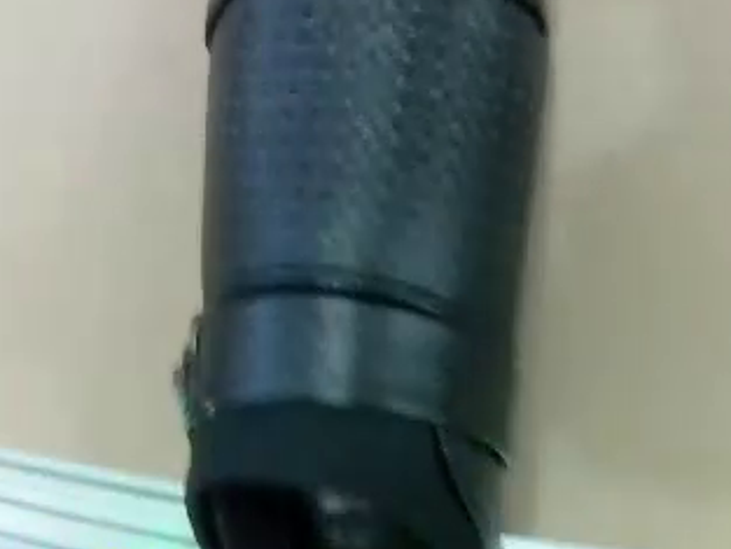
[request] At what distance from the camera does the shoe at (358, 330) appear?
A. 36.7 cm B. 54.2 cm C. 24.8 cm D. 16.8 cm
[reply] D. 16.8 cm
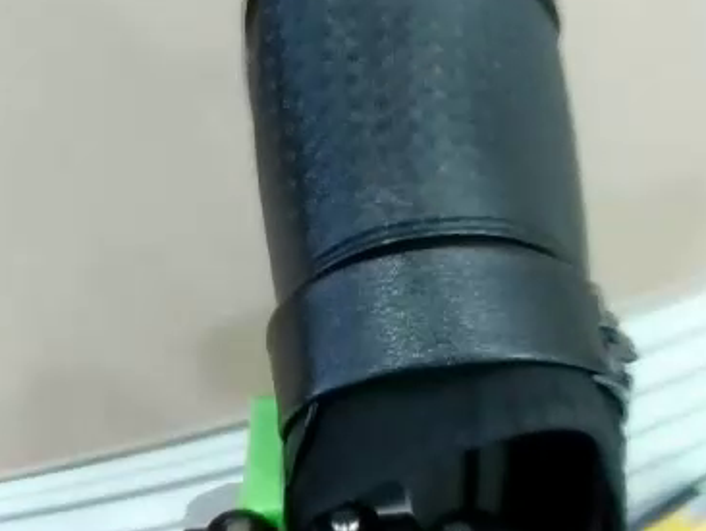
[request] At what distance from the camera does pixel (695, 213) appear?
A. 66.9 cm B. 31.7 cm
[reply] B. 31.7 cm
